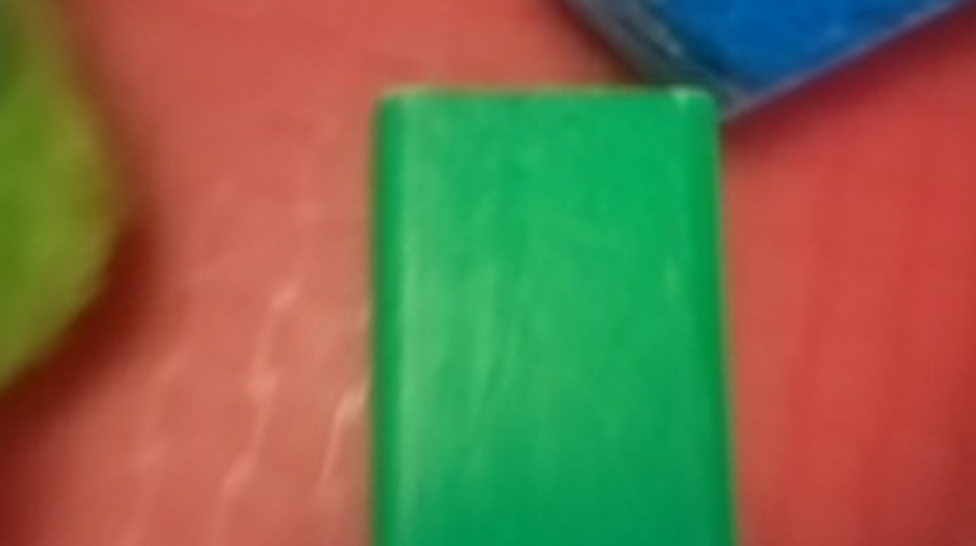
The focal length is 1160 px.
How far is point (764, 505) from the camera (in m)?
0.11
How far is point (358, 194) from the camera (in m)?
0.11
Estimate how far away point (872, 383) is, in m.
0.11
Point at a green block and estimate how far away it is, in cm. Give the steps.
Pixel: (554, 477)
Endpoints: (372, 486), (732, 486)
Size in the image = 732 - 372 = 360 px
Real size ≈ 2.8 cm
Distance from the camera = focal length * real size / size in the image = 1160 * 2.8 / 360 = 9.0 cm
